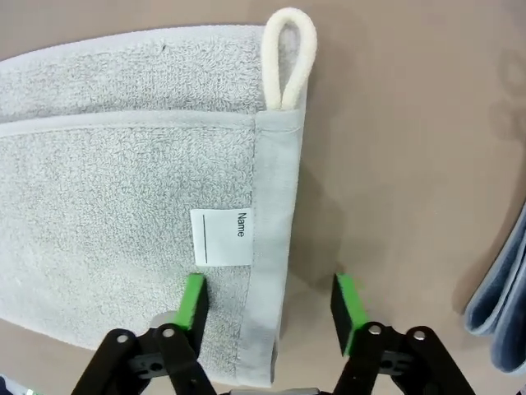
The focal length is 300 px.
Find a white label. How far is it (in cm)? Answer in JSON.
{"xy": [221, 237], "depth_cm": 13.4}
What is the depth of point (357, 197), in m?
0.130
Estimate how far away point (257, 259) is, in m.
0.137
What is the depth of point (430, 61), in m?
0.101
